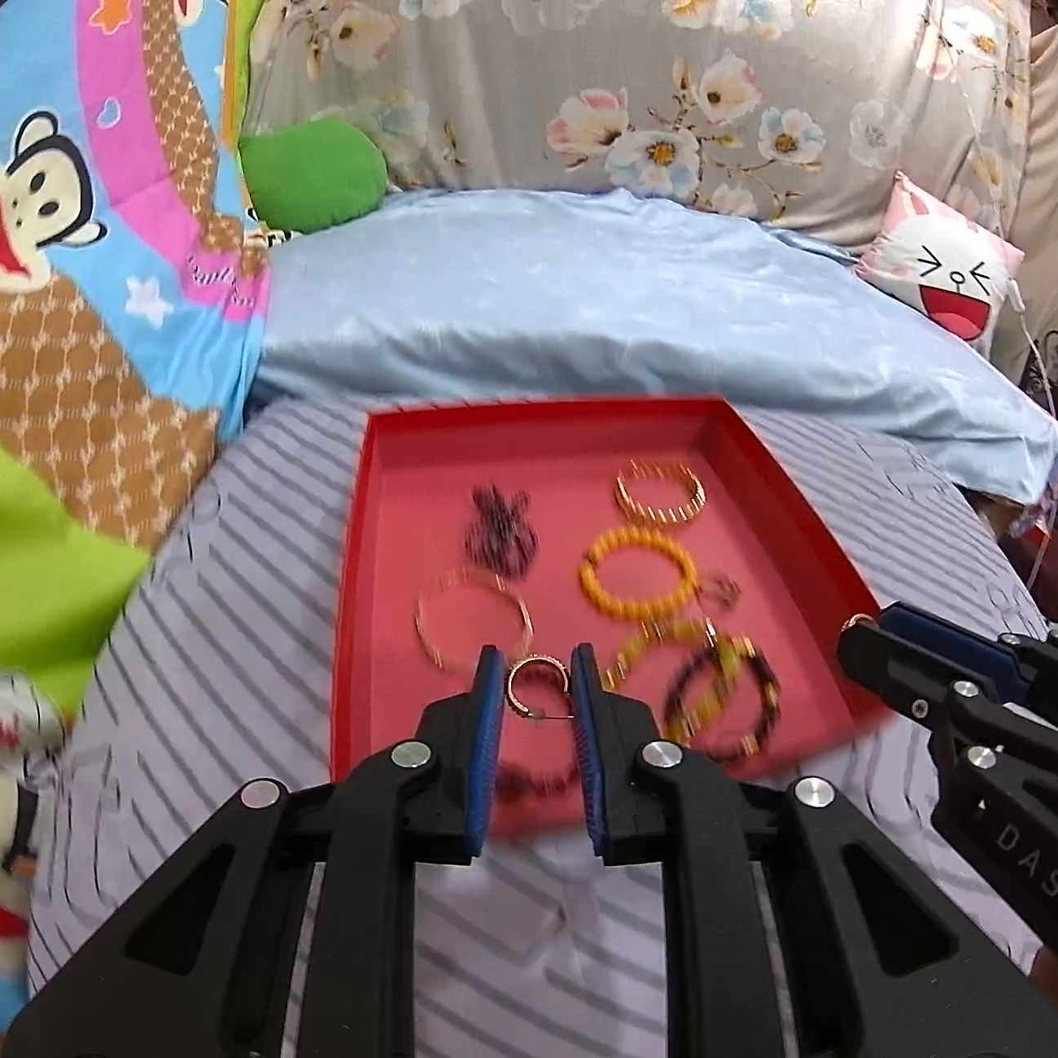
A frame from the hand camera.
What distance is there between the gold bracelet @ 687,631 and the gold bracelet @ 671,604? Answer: around 1.9 cm
